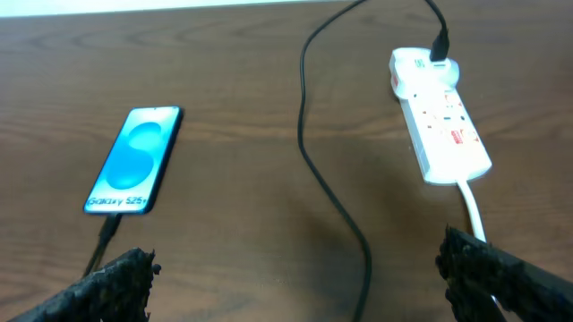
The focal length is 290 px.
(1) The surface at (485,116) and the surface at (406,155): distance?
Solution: I'd say 121 millimeters.
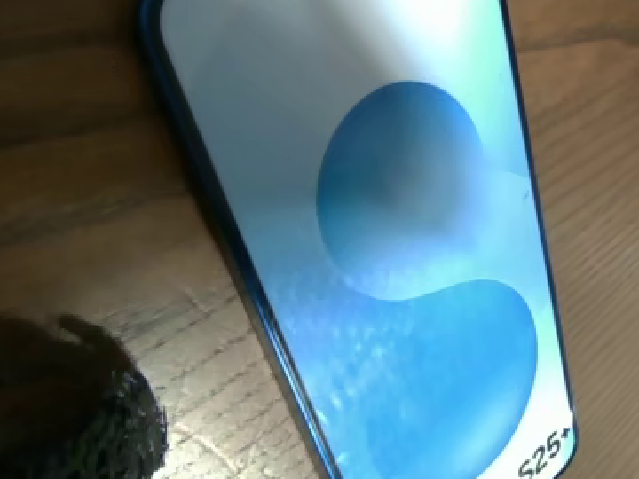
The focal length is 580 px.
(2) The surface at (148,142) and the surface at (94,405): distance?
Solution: I'd say 41 millimeters.
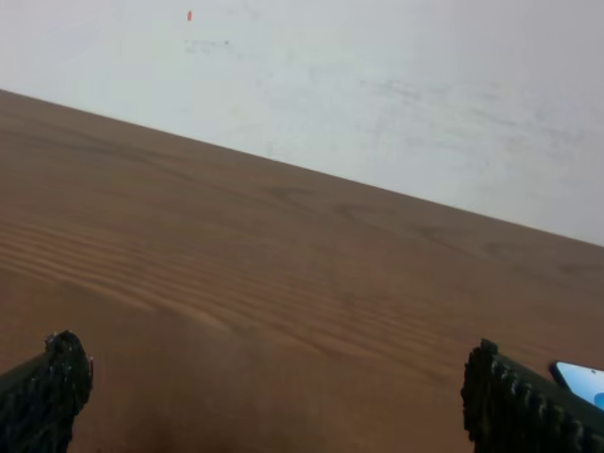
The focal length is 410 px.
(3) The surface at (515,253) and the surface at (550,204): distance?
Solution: I'd say 129 millimeters.
